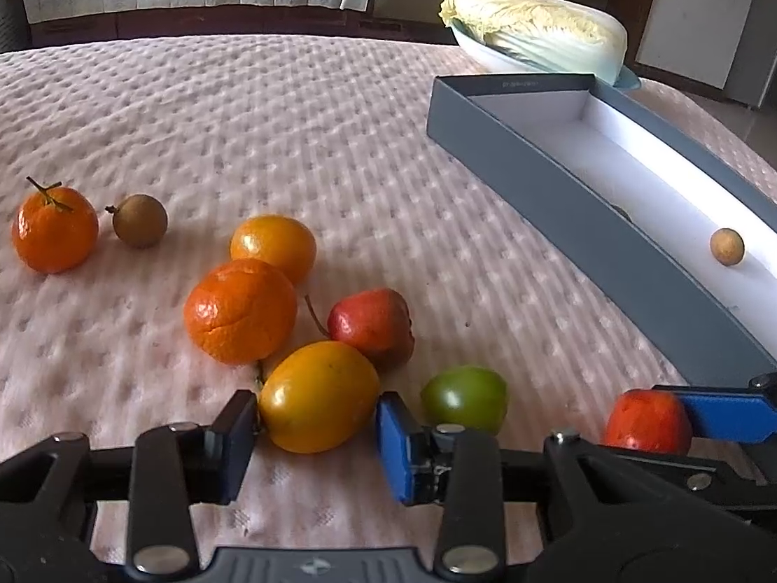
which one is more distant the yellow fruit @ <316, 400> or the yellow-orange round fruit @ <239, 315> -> the yellow-orange round fruit
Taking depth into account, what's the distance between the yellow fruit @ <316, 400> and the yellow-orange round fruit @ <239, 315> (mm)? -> 43 millimetres
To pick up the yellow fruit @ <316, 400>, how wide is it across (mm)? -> 37 millimetres
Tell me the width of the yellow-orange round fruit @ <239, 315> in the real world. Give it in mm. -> 38 millimetres
